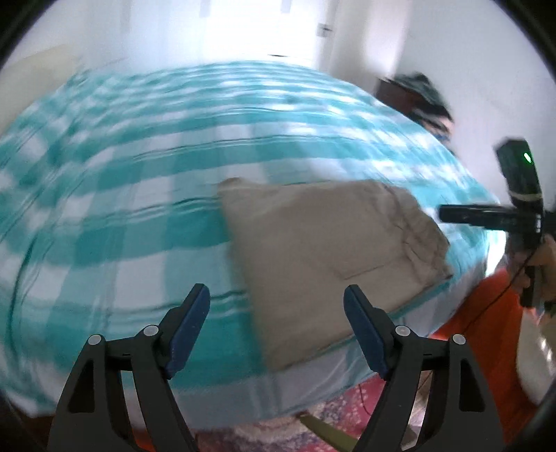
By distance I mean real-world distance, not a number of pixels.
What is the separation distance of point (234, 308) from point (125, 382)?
0.485 feet

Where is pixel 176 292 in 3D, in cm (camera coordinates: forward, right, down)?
(22.3, -11.4, 7.3)

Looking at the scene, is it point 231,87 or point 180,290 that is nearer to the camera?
point 180,290

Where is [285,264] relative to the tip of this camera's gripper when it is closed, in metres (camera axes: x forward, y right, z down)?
(0.106, 0.012, 0.004)

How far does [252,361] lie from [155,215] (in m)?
0.254

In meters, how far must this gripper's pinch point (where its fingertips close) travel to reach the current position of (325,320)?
0.096

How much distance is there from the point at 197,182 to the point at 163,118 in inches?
13.77

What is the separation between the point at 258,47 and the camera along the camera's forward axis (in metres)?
1.627

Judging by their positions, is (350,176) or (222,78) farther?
(222,78)

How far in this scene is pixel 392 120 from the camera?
73.2 centimetres

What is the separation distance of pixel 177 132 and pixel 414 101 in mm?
2085

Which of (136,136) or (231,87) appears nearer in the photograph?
(136,136)

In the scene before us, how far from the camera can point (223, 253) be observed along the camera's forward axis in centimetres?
26.5

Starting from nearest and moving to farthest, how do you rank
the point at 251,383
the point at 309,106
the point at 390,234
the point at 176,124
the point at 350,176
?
the point at 251,383 → the point at 390,234 → the point at 350,176 → the point at 176,124 → the point at 309,106

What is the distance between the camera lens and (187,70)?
3.354 feet

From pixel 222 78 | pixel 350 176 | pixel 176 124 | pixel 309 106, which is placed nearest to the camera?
pixel 350 176

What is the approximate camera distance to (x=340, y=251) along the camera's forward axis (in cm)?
25.2

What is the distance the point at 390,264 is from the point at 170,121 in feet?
2.045

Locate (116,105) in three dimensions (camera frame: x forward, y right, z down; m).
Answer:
(0.600, -0.670, -0.521)

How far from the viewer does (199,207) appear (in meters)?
0.318

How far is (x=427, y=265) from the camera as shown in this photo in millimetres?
241

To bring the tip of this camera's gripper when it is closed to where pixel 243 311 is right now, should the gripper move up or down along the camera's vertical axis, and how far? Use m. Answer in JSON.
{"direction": "down", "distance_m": 0.052}

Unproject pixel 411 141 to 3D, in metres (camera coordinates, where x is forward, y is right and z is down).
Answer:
(0.628, 0.505, -0.327)

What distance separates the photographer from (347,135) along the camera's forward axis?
55.2 centimetres

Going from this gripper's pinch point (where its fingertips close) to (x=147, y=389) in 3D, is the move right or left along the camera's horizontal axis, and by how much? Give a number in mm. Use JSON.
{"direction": "left", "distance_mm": 39}

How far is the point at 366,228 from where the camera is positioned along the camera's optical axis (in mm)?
279

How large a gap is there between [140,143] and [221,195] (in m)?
0.317
